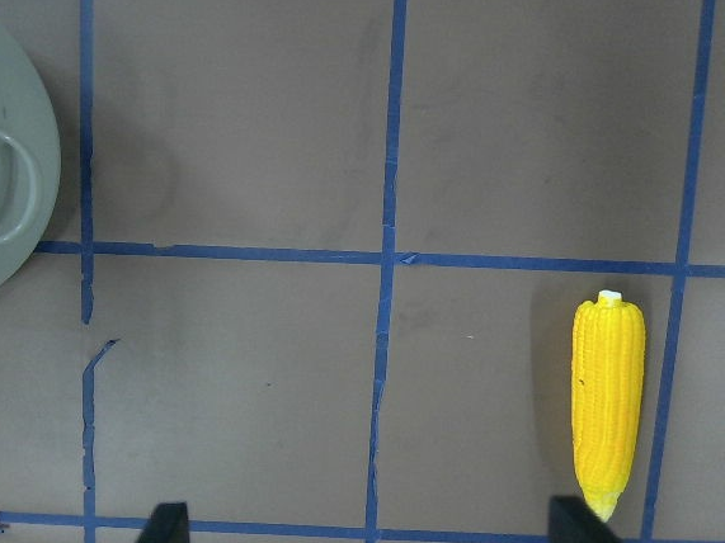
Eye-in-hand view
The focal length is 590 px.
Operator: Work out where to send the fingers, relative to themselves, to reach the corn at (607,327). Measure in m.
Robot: right by 0.197, up by 0.009, forward by 0.279
